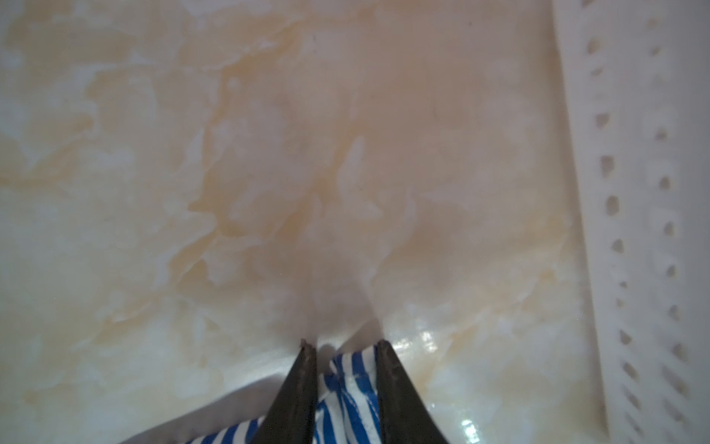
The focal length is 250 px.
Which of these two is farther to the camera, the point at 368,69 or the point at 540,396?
the point at 540,396

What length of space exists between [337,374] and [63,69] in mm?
131

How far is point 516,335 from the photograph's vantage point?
0.11 m

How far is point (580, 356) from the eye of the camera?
11.1 centimetres

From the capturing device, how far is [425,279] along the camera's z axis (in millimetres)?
97

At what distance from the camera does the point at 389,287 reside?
96mm

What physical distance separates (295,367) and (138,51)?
0.10m

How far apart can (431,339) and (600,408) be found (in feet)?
0.28

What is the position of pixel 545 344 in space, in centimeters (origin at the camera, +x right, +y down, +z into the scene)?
(7.8, 4.7, 10.8)

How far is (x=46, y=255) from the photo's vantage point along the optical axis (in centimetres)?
8.1

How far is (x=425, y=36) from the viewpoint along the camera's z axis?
8.0 centimetres

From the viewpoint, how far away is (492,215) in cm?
9.5

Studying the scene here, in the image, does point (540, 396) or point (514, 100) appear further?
point (540, 396)

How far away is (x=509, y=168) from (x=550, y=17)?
0.05 metres

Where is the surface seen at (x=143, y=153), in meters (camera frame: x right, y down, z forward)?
(-0.069, -0.021, 0.078)

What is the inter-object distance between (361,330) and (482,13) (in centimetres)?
11.1

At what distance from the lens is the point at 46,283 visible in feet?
0.27

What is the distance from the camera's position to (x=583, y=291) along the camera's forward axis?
0.344ft

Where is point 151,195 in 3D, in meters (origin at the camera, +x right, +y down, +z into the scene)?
(-0.068, -0.008, 0.081)

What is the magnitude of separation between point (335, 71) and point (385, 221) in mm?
50
